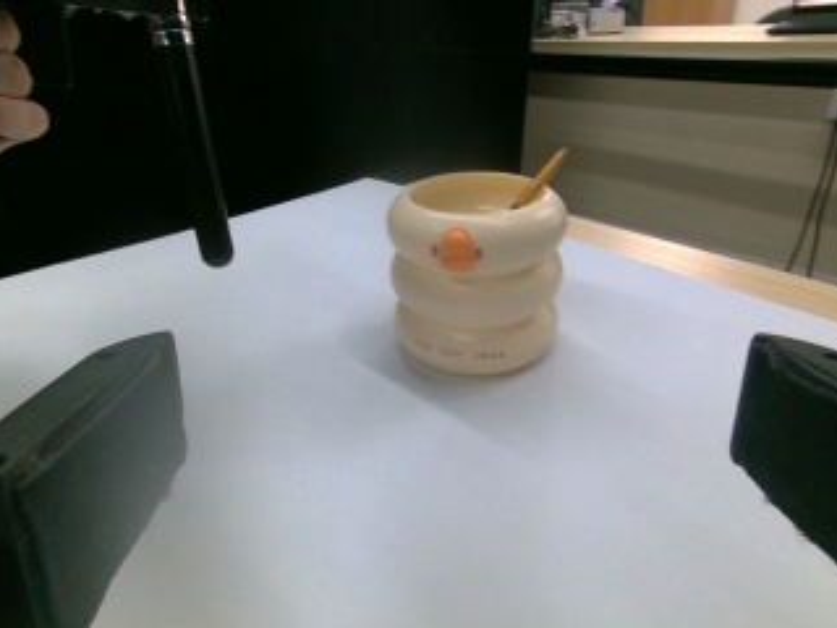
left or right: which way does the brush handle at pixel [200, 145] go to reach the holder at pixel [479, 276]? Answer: right
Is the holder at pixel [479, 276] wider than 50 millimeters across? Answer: Yes.
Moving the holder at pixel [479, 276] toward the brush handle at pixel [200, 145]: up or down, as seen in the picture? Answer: up
